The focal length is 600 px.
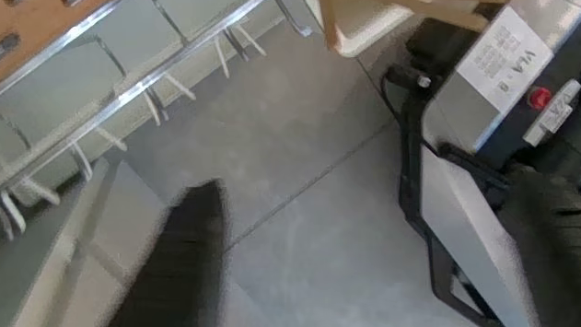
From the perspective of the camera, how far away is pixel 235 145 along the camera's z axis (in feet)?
3.074

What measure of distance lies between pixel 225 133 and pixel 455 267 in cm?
39.8

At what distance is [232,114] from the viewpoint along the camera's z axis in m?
0.921

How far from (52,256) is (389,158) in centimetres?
61.3

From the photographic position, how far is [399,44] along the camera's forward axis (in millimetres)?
956

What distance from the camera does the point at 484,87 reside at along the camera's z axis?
0.761 m

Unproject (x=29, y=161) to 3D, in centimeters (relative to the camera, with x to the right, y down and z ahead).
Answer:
(-19.9, 0.0, 46.6)

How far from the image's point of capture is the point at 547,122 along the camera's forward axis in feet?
2.611

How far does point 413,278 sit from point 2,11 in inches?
34.03

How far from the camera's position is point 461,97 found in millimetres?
759

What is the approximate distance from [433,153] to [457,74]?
10.2 cm

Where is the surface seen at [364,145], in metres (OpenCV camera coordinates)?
(0.120, -0.027, 0.989)

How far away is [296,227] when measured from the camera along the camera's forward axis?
1.003 m

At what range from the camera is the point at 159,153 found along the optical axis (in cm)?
91.0

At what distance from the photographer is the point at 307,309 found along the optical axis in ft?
3.470

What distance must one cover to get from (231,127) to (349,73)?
201 millimetres

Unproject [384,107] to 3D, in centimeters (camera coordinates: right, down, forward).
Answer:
(15.1, -8.9, 97.8)

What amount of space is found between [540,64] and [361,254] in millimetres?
446
